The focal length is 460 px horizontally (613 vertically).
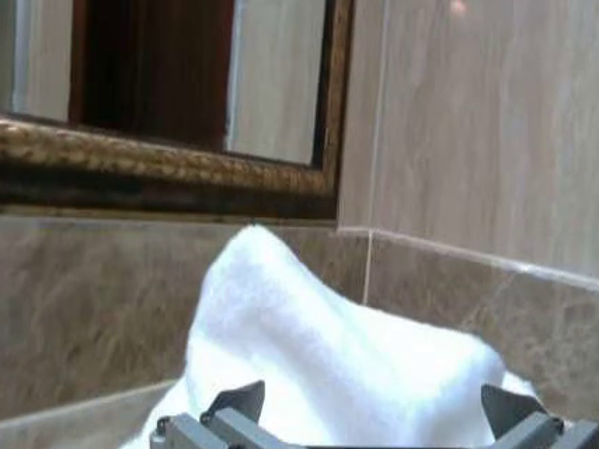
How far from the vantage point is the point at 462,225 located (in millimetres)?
520

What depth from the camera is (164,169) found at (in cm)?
41.4

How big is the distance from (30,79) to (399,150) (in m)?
0.40

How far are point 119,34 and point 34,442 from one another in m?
0.31

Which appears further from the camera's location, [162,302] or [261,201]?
[261,201]

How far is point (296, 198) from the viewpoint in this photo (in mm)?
523

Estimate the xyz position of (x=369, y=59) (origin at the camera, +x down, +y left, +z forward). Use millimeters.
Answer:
(-167, -98, 617)

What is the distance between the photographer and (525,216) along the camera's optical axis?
1.545ft

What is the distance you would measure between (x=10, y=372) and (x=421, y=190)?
0.43 metres

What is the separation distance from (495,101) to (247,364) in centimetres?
39.2

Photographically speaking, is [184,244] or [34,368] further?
[184,244]

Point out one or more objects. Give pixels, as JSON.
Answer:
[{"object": "towel", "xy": [331, 366]}]

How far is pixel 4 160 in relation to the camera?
1.109 ft

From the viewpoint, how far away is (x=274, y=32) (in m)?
0.60

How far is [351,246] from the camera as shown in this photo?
595mm

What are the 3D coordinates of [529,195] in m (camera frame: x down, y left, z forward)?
(-0.024, -0.250, 0.469)

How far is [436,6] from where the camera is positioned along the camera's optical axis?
0.56m

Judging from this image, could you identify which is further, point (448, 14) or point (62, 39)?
point (448, 14)
